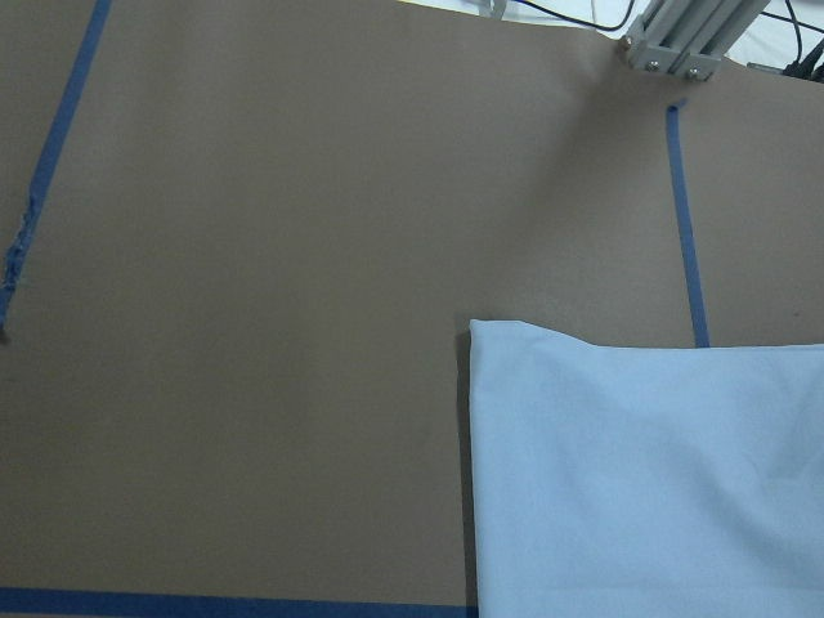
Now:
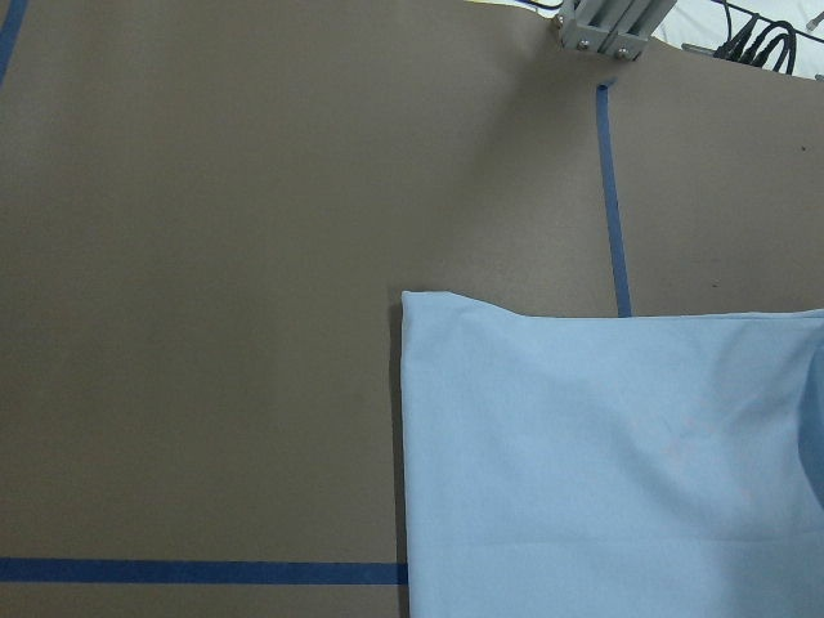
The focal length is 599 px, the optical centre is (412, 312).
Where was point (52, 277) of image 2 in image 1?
[121, 302]
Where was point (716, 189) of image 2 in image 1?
[796, 213]
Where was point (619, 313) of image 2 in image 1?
[697, 343]
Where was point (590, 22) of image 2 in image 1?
[661, 43]
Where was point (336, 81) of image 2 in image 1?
[401, 106]
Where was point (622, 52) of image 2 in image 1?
[693, 72]
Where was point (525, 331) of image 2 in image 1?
[599, 362]
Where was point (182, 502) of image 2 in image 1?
[247, 536]
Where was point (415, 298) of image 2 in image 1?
[484, 327]
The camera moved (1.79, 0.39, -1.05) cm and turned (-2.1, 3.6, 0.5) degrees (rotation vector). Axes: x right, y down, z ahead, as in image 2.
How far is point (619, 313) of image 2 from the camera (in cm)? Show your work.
In image 1: (697, 343)
Lens distortion: small
Corrected for the turn = (697, 343) rotated by (2.1, -3.6, -0.5) degrees = (652, 318)
Disparity in x = 652 − 619 = 33 px
Pixels from centre = 652 − 412 = 240 px
Depth = (focal length × move right − pixels from centre × move ahead) / disparity = (599 × 1.79 − 240 × (-1.05)) / 33 = (1072.21 − (-252)) / 33 = 1324.21 / 33 = 40.1 cm
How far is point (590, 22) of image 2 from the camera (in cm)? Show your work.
In image 1: (661, 43)
Lens distortion: small
Corrected for the turn = (661, 43) rotated by (2.1, -3.6, -0.5) degrees = (619, 21)
Disparity in x = 619 − 590 = 29 px
Pixels from centre = 619 − 412 = 207 px
Depth = (focal length × move right − pixels from centre × move ahead) / disparity = (599 × 1.79 − 207 × (-1.05)) / 29 = (1072.21 − (-217.35)) / 29 = 1289.56 / 29 = 44.5 cm
